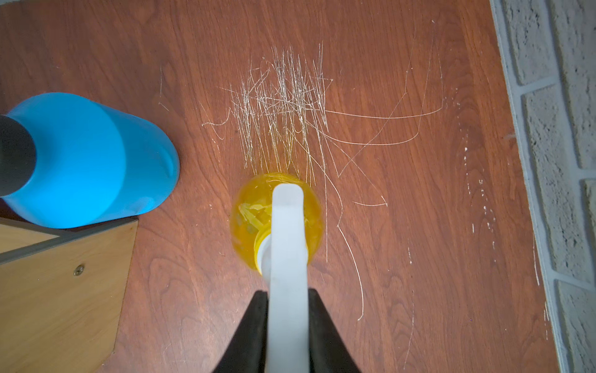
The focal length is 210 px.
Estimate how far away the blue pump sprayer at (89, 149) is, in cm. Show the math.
Physical size ≈ 8.3 cm
Edge pixels: (89, 100), (89, 223)
Size in pixels = 223 - 100 = 123 px
Distance from the camera = focal length * physical size / size in pixels = 210 * 8.3 / 123 = 14.2 cm
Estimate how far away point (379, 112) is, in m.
0.265
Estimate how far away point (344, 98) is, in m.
0.261
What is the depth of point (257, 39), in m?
0.252
